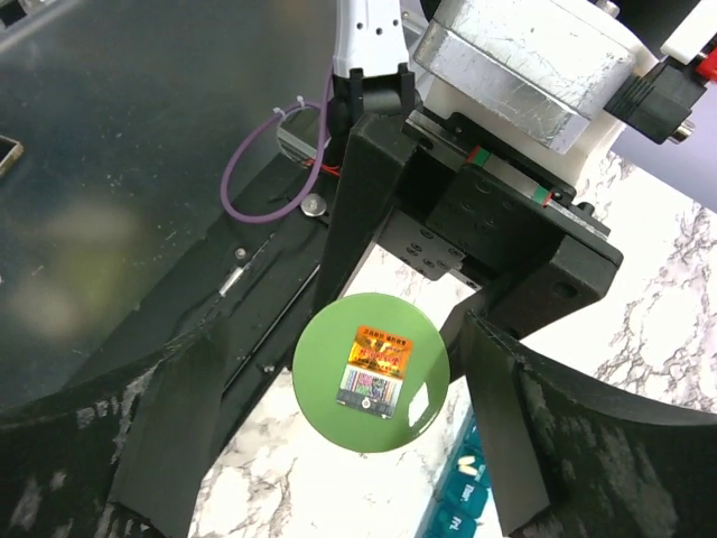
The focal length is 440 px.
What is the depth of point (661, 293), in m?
0.55
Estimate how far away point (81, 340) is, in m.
0.43
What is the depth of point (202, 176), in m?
0.52
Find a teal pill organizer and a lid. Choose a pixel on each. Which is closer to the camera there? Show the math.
Teal pill organizer: at (454, 510), depth: about 40.0 cm
Lid: at (370, 371), depth: about 13.4 cm
Compare the depths: 13.4 < 40.0
Closer: lid
